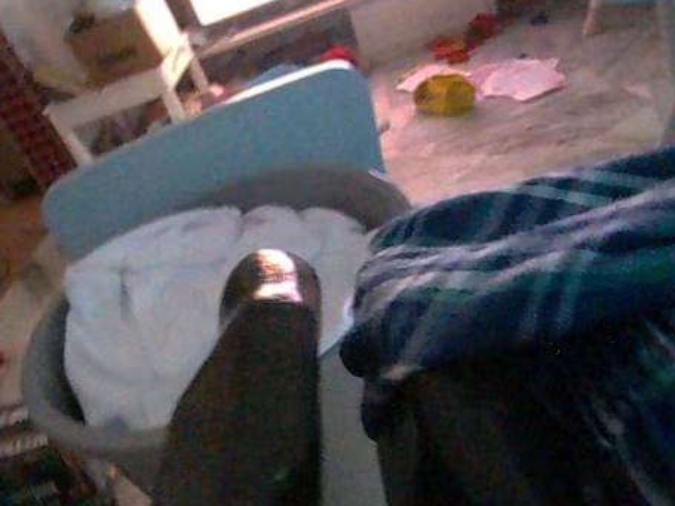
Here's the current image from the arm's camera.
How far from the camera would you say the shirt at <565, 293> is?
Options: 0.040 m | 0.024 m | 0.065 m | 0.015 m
0.065 m
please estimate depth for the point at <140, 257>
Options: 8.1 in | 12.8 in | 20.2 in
20.2 in
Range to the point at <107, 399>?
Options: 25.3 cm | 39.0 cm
39.0 cm
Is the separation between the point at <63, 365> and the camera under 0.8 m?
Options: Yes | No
Yes
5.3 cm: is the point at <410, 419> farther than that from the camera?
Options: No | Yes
Yes
